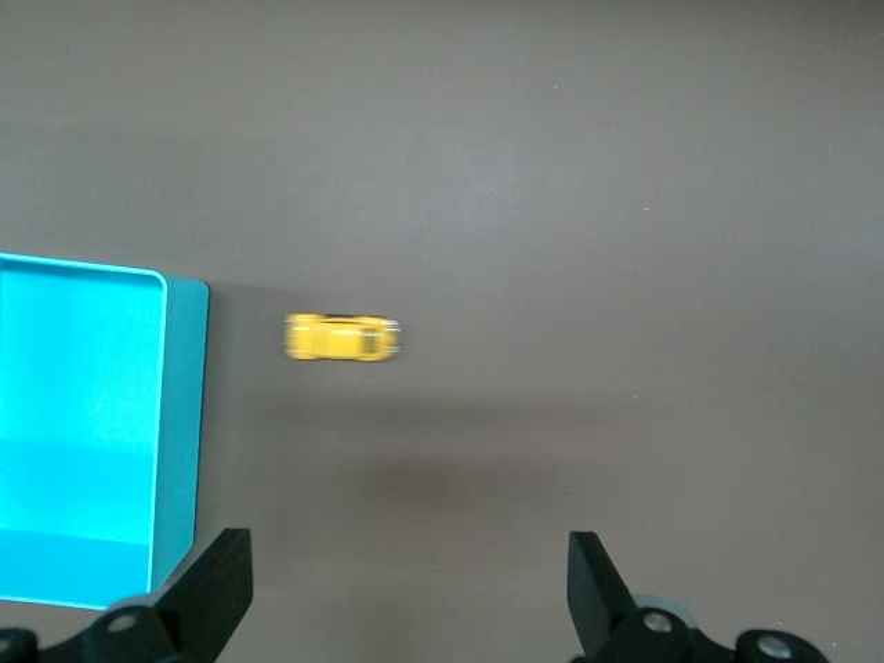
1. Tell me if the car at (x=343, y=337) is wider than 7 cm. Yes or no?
No.
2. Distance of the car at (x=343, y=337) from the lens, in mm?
541 mm.
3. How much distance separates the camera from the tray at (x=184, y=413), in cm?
50.7 cm.
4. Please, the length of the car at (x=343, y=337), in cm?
11.7 cm.
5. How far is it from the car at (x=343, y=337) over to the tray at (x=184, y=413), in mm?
166 mm.
